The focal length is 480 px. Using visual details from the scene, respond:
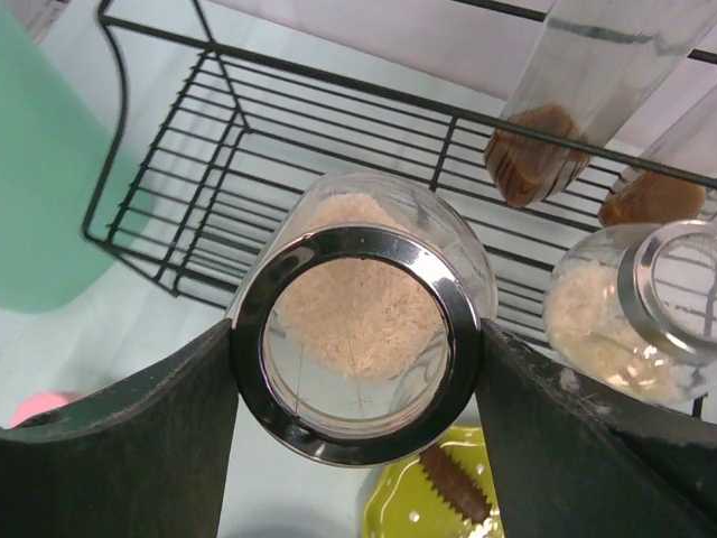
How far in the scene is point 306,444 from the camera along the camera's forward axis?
13.2 cm

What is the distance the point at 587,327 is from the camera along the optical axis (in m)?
0.283

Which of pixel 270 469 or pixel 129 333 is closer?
pixel 270 469

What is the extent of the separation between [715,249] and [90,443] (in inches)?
10.63

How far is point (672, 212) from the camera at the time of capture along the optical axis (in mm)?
298

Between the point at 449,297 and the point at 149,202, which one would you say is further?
the point at 149,202

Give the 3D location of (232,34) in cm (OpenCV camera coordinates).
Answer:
(-15.0, -27.9, 57.1)

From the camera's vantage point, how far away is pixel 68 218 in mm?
389

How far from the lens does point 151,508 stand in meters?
0.081

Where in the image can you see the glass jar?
(355, 336)

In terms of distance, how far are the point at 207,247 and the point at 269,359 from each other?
386 millimetres

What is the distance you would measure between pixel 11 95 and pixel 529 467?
345mm

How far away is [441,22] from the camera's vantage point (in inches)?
18.94

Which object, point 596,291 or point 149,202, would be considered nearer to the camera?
point 596,291

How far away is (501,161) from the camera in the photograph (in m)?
0.332

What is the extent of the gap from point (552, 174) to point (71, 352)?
45.8cm

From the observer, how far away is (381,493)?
41.3 centimetres

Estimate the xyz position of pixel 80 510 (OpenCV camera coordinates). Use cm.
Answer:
(-3.7, 3.2, 6.3)
